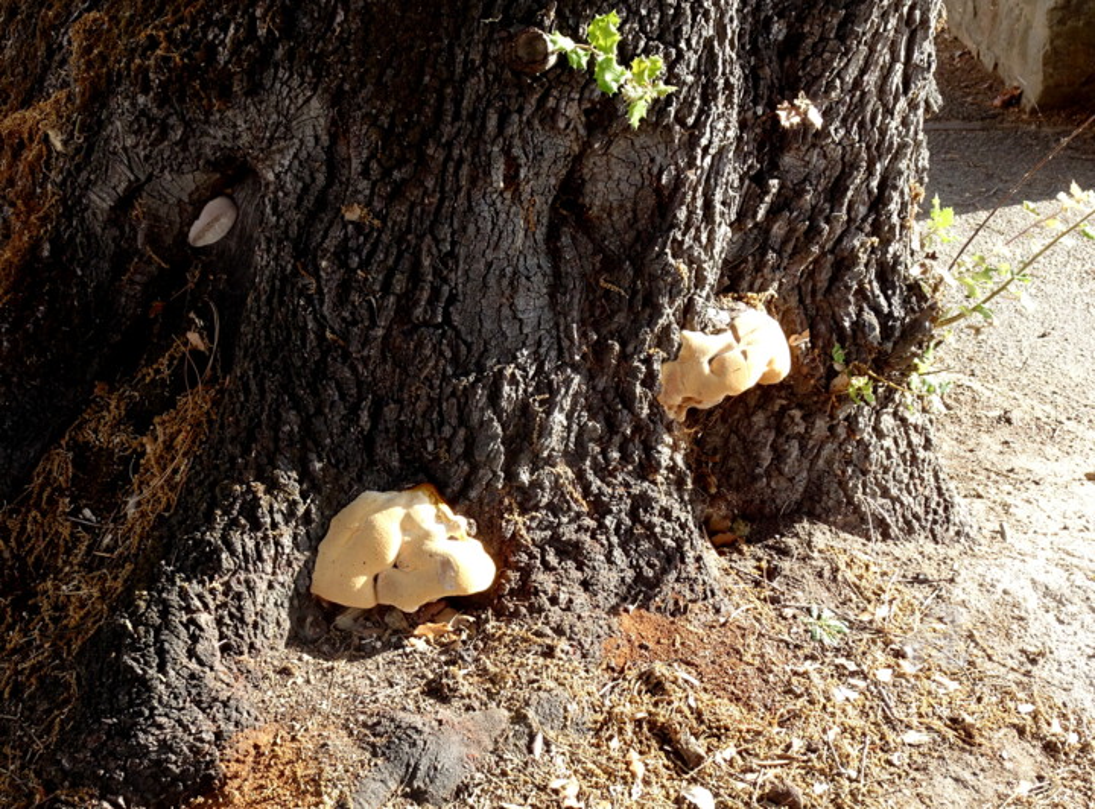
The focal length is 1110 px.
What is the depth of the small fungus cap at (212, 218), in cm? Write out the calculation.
Endpoints: (228, 196), (195, 248)
True size ≈ 18.3 cm
Apparent size = √((228 − 195)² + (248 − 196)²) = 62 px
Distance = focal length × true size / apparent size = 1110 × 18.3 / 62 = 327.6 cm
